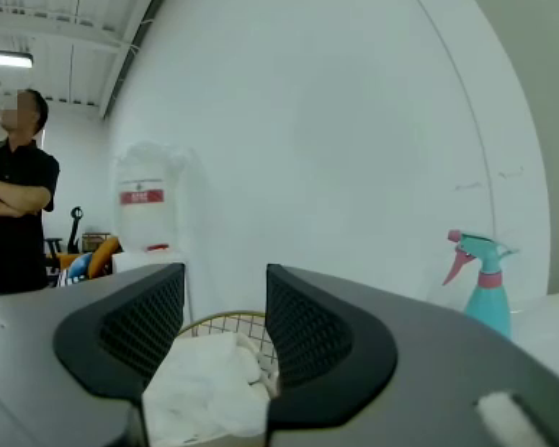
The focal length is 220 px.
- depth offset point 131,38 relative to point 389,221: 0.81 m.
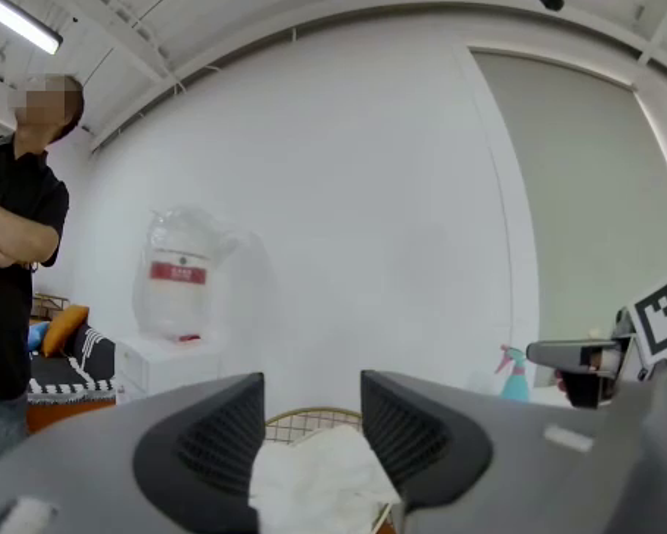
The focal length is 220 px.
- depth offset point 207,145 relative to point 402,339: 0.43 m.
